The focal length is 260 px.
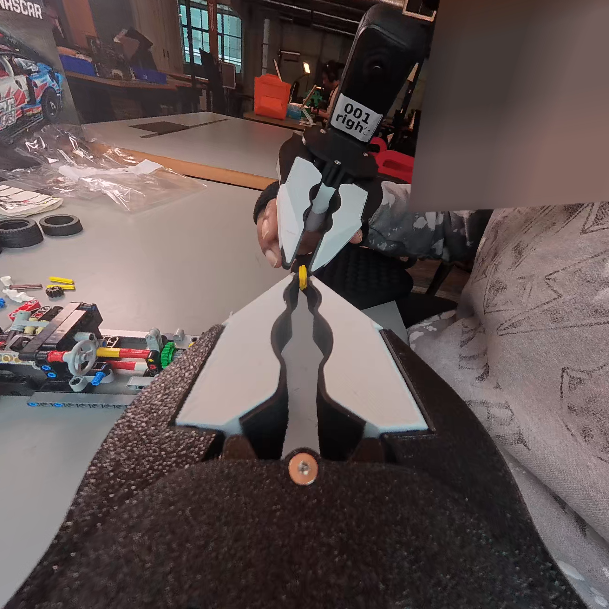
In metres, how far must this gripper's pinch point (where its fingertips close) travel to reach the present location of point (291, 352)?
0.131

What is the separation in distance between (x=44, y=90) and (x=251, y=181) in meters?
0.392

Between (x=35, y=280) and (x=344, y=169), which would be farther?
(x=35, y=280)

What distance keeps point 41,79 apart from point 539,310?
807 mm

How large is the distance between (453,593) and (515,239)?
0.260 m

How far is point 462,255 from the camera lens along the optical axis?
14.99 inches

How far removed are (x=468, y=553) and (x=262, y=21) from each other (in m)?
7.047

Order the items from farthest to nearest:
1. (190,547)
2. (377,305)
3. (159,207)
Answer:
(159,207)
(377,305)
(190,547)

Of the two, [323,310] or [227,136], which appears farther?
[227,136]

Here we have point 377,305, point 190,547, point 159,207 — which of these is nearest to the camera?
point 190,547

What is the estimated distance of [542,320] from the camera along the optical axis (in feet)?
0.559

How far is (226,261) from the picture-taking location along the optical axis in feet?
1.235

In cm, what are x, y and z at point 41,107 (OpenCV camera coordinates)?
(-48.4, -36.2, 46.9)

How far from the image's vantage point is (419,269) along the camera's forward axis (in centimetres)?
197.9

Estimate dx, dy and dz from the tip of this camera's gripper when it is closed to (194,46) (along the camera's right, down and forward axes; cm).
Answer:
(-185.1, -431.9, 413.8)

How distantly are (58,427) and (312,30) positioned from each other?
6996 millimetres

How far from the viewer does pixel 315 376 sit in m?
0.249

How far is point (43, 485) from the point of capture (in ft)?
0.504

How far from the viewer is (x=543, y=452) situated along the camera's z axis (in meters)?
0.147

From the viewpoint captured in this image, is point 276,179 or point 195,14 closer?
point 276,179

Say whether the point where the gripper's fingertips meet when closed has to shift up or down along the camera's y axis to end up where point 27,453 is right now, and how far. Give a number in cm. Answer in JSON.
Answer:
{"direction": "down", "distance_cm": 11.0}

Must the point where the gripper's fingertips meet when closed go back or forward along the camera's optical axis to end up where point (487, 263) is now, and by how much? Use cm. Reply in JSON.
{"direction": "forward", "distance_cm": 8.9}

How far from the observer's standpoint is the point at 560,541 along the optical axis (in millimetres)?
137

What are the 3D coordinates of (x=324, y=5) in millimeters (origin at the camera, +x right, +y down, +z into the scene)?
(366, -5343, 4567)

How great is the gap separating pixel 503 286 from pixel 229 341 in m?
0.224

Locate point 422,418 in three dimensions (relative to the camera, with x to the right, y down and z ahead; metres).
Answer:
(0.030, 0.029, 0.066)

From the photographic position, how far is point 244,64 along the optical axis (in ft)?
15.836
